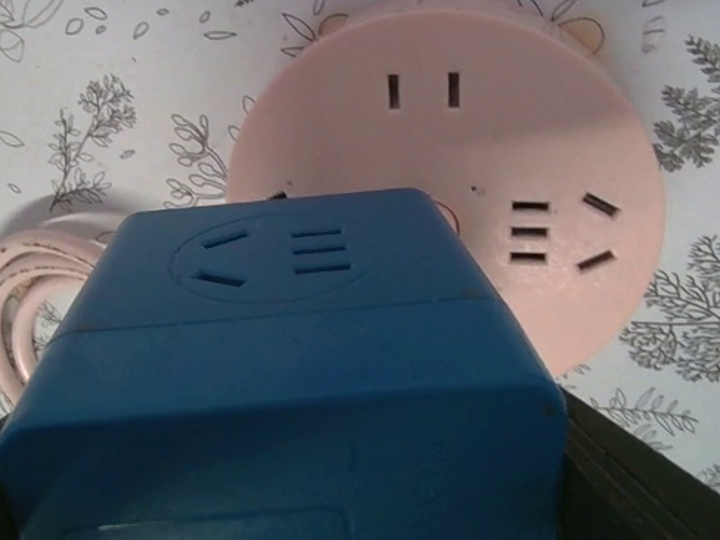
If you tore the picture into two strips with a vertical tear separating the blue cube plug from the round pink socket, which strip would the round pink socket be on, the left or right strip? Answer: right
Would the blue cube plug have to shift left in the image to move horizontally toward the round pink socket? Answer: no
Suppose the image is rotated 180 degrees. Which of the blue cube plug or the round pink socket would end up nearer the top edge? Answer: the blue cube plug
First claim: the blue cube plug is closer to the camera than the round pink socket. Second claim: the round pink socket is closer to the camera than the blue cube plug. Which should be accepted, the second claim or the first claim? Answer: the first claim
